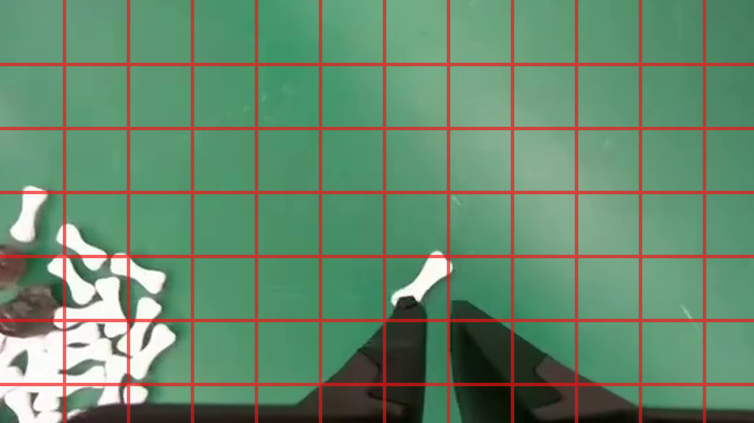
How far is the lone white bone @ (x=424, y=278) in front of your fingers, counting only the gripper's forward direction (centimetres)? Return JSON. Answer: {"value_cm": 6.0}
